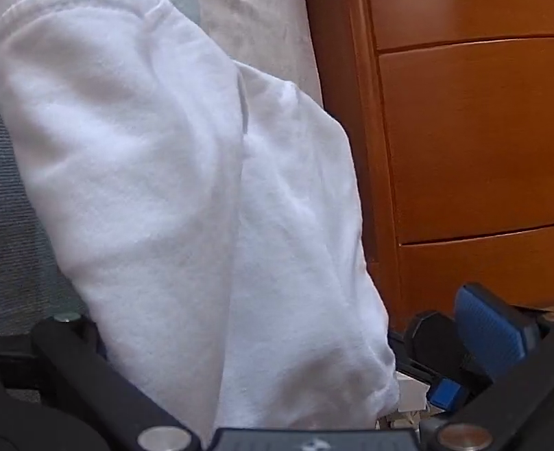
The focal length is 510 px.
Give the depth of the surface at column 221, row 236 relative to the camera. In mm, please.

I'd say 132 millimeters.

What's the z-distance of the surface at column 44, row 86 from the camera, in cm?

Somewhere near 10.1 centimeters.

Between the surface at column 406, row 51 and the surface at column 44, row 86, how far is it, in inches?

Around 23.9 inches.

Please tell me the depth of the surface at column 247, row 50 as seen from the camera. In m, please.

Its depth is about 0.419 meters.

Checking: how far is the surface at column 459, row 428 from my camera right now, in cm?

That's 6.5 centimeters.

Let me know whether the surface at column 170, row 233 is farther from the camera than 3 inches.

yes

